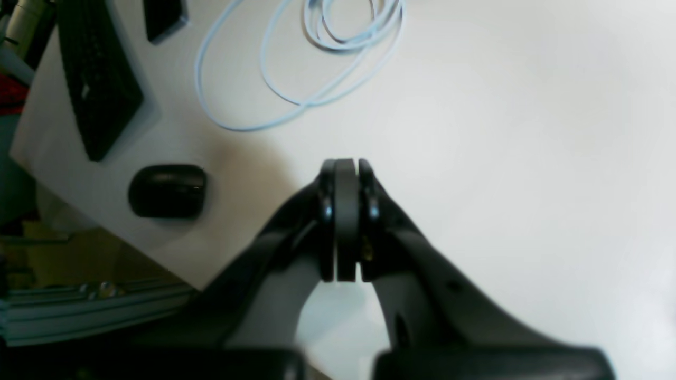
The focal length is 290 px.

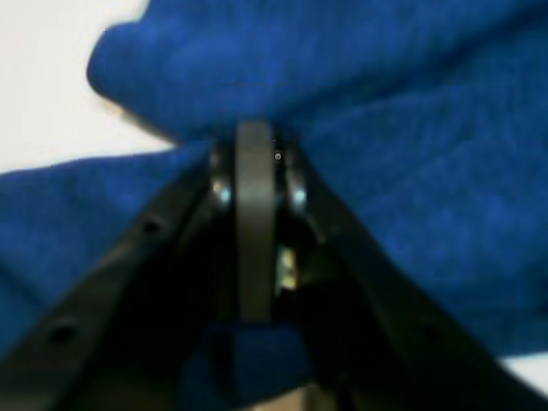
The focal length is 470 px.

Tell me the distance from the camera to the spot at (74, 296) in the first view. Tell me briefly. I'd estimate 45.3 centimetres.
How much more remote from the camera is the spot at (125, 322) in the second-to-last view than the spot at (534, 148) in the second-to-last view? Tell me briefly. Close to 29.4 centimetres.
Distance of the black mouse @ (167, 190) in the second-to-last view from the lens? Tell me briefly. It's roughly 32.2 centimetres from the lens.
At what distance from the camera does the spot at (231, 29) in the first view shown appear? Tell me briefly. I'd estimate 39.1 centimetres.
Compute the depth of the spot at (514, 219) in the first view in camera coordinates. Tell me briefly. It's roughly 20.6 centimetres from the lens.
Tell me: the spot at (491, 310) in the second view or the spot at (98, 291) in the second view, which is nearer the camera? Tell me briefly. The spot at (98, 291) in the second view, I think.
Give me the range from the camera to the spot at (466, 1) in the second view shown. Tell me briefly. The depth is 12.8 centimetres.
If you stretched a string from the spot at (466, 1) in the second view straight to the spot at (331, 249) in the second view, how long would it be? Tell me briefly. Around 9.1 centimetres.
